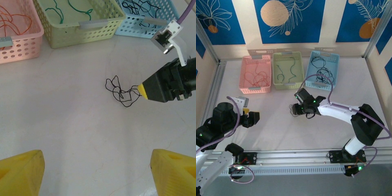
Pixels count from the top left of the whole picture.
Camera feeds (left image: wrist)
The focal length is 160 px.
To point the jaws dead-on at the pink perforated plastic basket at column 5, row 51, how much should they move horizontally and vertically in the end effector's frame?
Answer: 184 millimetres left and 18 millimetres up, then it's aligned.
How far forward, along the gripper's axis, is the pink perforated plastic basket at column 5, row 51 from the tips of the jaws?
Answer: The pink perforated plastic basket at column 5, row 51: 257 millimetres.
